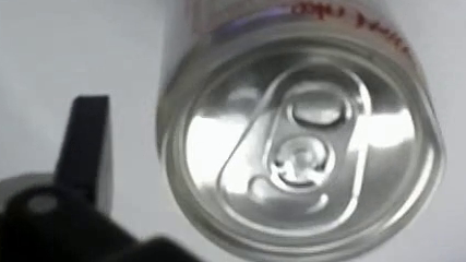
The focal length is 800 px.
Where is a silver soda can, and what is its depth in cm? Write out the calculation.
Pixel: (301, 151)
Opposite edges: (156, 115), (405, 41)
Apparent span = √((405 − 156)² + (115 − 41)²) = 260 px
True span ≈ 5.0 cm
Distance = focal length × true span ÷ apparent span = 800 × 5.0 ÷ 260 = 15.4 cm
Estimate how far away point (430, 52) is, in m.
0.258
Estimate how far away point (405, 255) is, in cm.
28.8
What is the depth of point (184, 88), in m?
0.154
